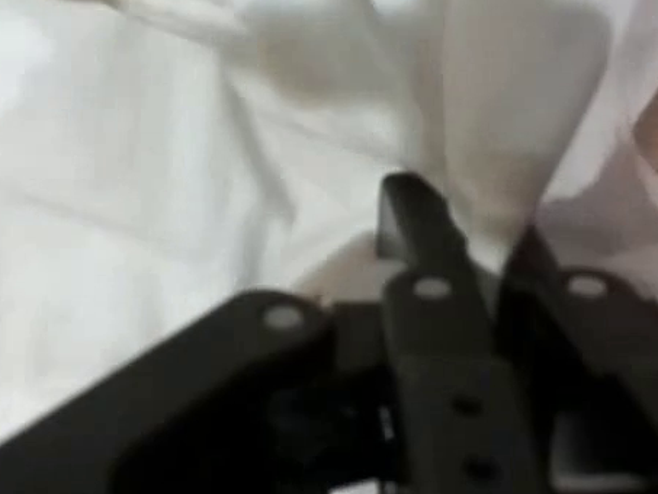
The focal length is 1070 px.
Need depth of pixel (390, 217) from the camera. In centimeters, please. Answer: 15.7 centimeters
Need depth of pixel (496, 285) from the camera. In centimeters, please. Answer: 15.3 centimeters
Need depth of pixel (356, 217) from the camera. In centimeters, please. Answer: 20.0 centimeters
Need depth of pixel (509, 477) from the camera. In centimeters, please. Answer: 9.2 centimeters
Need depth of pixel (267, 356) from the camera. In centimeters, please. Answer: 11.5 centimeters
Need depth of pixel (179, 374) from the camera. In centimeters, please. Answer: 11.1 centimeters
